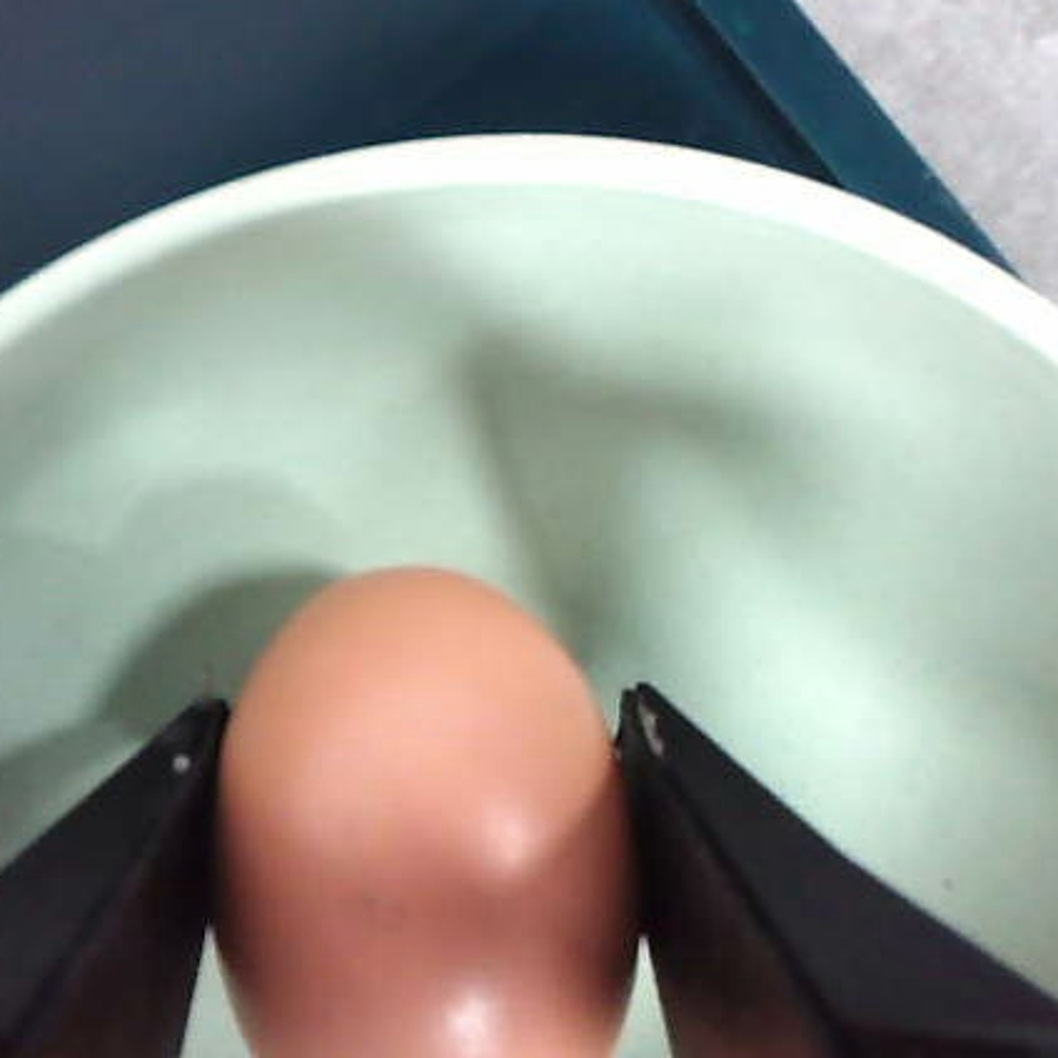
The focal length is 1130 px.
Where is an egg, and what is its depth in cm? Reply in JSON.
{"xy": [427, 819], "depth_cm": 9.6}
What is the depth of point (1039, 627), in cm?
10.1
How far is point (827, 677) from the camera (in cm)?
12.4
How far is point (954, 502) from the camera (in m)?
0.102
